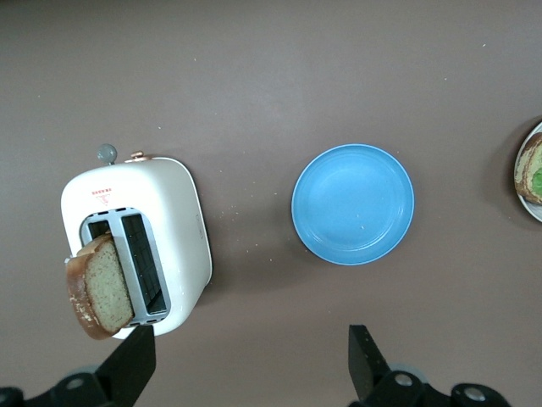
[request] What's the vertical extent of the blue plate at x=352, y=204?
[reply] 1.8 cm.
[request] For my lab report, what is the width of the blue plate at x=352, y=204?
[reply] 20.0 cm.
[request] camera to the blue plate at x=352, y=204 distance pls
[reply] 54.7 cm.
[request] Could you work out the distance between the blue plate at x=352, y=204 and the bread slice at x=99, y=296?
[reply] 38.8 cm.
